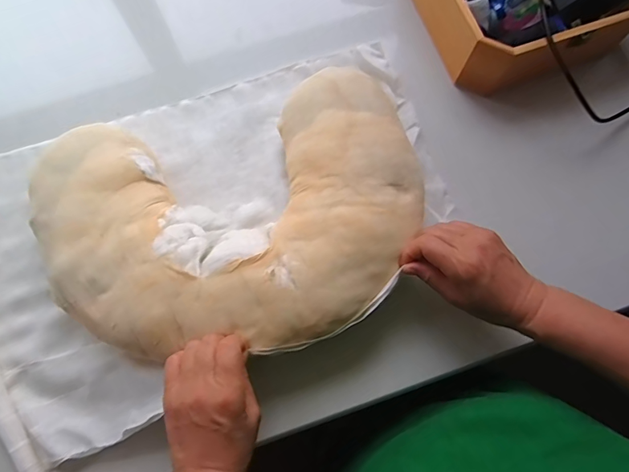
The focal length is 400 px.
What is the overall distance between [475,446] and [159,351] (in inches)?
11.35

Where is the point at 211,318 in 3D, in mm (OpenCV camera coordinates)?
(-98, 78, 380)

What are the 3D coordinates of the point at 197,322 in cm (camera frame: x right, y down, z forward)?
(-11.0, 8.1, 37.9)

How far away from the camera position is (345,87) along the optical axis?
45.1cm

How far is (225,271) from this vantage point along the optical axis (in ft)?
1.258

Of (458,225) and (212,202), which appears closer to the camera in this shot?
(458,225)

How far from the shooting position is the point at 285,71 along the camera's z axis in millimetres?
535

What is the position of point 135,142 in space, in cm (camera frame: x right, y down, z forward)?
(-20.6, -10.7, 46.3)

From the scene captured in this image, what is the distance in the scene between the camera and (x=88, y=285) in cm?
38.8

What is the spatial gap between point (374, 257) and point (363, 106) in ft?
0.550

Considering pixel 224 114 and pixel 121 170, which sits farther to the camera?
pixel 224 114

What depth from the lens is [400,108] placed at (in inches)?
20.66

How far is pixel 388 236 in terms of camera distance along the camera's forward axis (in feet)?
1.324

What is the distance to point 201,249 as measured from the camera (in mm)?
399

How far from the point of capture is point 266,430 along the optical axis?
17.55 inches

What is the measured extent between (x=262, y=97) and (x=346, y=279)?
11.00 inches

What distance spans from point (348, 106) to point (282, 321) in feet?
0.789

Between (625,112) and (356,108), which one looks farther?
(625,112)

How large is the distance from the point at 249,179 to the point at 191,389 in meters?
0.256

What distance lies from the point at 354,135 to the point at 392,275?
0.152m

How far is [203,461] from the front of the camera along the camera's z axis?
323 mm
